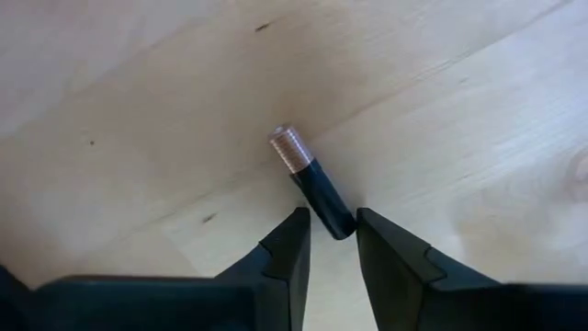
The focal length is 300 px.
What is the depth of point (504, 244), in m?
0.115
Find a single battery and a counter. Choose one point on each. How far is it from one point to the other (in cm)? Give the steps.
Single battery: at (312, 184), depth ≈ 9.6 cm
Counter: at (440, 109), depth ≈ 9.4 cm
Offset in the image plane ≈ 4.7 cm
Depth offset = 9.6 − 9.4 = 0.2 cm
Total distance = √(offset in the image plane² + depth offset²) = √(4.7² + 0.2²) = 4.7 cm
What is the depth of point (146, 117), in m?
0.089
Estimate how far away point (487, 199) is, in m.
0.107
